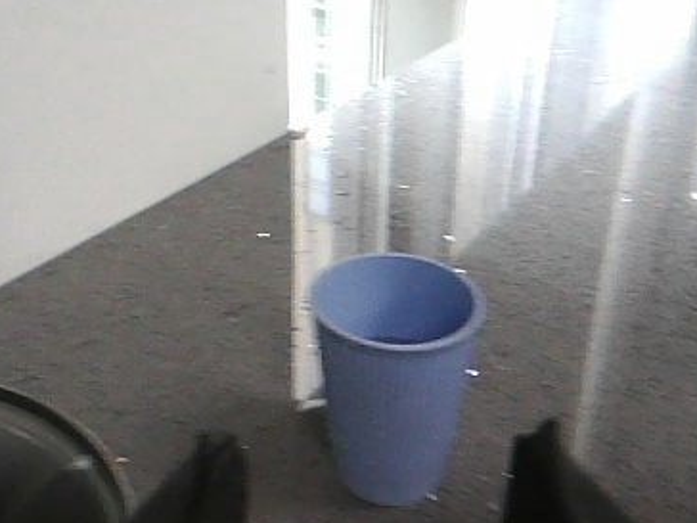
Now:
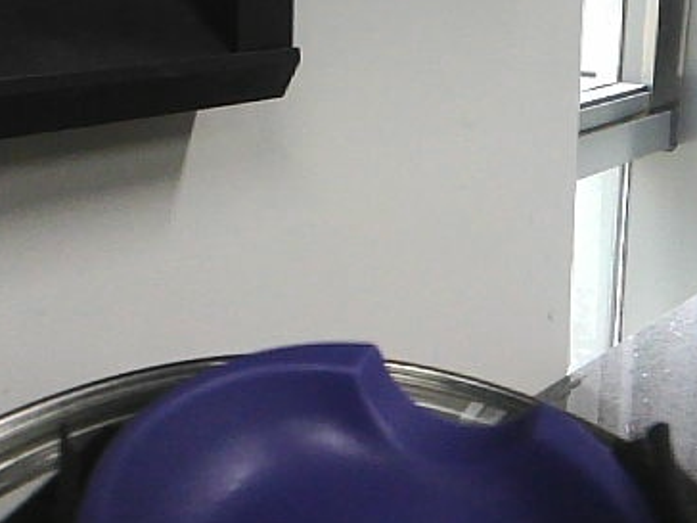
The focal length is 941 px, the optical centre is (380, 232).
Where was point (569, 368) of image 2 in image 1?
[291, 121]
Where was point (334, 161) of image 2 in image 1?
out of view
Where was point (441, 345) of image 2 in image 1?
[145, 98]
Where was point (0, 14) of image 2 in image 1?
out of view
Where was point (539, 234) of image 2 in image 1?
out of view
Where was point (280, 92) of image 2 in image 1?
out of view
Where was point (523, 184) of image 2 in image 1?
out of view
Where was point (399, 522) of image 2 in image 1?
out of view
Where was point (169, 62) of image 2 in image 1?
out of view
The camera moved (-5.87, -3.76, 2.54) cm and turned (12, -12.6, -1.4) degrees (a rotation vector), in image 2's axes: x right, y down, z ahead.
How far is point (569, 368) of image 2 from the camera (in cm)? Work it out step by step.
Same point in image 1: (291, 121)
Lens distortion: small
Corrected for the turn = (291, 121) rotated by (-12, 12.6, 1.4) degrees = (500, 320)
Shift in x = 500 − 569 = -69 px
Pixels from centre = 500 − 380 = 120 px
Depth = (focal length × move right − pixels from centre × move ahead) / shift = (941 × (-5.87) − 120 × 2.54) / (-69) = (-5523.67 − 304.8) / (-69) = -5828.47 / (-69) = 84.5 cm
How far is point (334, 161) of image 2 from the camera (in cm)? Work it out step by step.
Same point in image 1: out of view, so can't triangulate
Depth ≈ 57.1 cm
